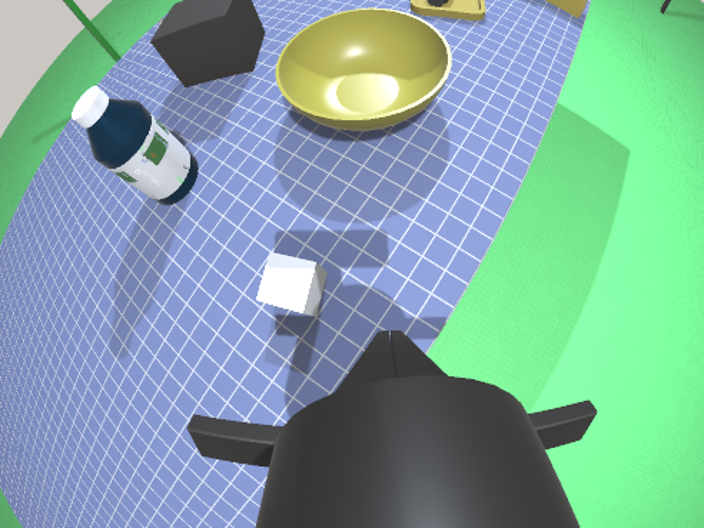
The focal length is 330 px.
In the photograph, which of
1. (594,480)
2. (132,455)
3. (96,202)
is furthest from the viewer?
(594,480)

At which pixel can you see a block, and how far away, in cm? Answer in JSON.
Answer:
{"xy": [292, 284], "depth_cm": 20.7}

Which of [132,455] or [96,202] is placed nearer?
[132,455]

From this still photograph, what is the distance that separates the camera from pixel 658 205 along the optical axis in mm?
944

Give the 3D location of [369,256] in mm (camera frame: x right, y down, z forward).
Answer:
(13, -5, 239)

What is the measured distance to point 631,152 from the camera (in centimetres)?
101.4

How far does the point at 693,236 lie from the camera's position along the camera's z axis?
2.892 feet

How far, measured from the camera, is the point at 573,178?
1034 mm

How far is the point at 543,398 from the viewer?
88.5 centimetres

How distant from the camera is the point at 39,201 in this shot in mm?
330

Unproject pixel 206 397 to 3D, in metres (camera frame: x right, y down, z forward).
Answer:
(-0.117, 0.109, 0.231)

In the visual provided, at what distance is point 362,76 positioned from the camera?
27.7 cm

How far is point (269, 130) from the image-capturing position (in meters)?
0.28

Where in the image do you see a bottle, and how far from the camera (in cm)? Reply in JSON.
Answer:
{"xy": [136, 146], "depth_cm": 20.0}

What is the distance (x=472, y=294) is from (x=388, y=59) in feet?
2.83

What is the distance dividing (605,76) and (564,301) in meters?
1.25

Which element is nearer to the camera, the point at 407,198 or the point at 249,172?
the point at 407,198

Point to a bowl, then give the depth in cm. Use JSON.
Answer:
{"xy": [364, 69], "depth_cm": 27.9}

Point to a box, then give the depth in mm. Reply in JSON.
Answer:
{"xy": [211, 35], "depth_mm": 247}

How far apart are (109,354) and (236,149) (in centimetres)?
24.0

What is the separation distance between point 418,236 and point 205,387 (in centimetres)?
20.7
